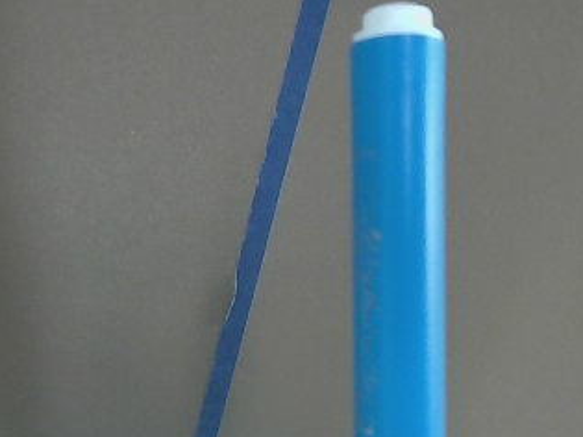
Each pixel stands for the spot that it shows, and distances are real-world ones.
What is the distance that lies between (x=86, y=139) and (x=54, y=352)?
97mm

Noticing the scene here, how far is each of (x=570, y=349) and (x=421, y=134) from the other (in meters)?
0.304

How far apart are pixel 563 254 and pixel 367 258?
269 millimetres

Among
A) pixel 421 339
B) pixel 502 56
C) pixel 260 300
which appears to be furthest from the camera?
pixel 260 300

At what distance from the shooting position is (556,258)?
0.371 meters

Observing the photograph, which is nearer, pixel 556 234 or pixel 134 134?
pixel 134 134

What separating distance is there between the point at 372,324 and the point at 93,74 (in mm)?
218

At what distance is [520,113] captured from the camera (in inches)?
13.35

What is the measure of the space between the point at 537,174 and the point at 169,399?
18.7cm

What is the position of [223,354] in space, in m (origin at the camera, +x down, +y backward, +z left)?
(0.059, -0.373, 0.030)

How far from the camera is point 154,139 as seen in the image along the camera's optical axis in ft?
1.074

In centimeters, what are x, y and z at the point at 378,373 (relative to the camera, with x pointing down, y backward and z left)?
(2.3, -12.5, -1.3)

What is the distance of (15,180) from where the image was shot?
32.9 centimetres

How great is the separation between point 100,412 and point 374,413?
0.906 feet

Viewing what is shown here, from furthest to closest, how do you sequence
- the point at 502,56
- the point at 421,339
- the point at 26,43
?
the point at 502,56 > the point at 26,43 > the point at 421,339

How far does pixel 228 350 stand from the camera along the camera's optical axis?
1.223 ft

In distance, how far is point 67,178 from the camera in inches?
13.01

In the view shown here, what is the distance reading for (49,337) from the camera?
14.17 inches

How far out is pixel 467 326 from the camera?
0.381m

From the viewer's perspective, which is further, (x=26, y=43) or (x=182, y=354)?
(x=182, y=354)

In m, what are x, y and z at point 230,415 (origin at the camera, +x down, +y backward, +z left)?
(0.089, -0.388, 0.027)

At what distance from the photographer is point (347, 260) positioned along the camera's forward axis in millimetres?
360

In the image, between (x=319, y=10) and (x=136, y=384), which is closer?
(x=319, y=10)
